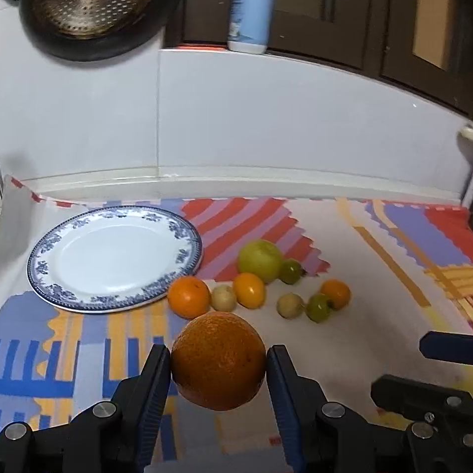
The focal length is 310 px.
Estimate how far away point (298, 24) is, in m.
0.38
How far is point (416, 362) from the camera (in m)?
0.26
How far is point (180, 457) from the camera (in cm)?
19.0
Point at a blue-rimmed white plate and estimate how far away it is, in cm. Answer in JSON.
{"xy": [112, 259], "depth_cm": 36.0}
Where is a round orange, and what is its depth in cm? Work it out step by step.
Location: (247, 286)
Edges: (249, 273), (249, 308)
Size in the image = 308 - 273 = 35 px
Actual size ≈ 3.5 cm
Depth = focal length * actual size / size in the image = 310 * 3.5 / 35 = 31.0 cm
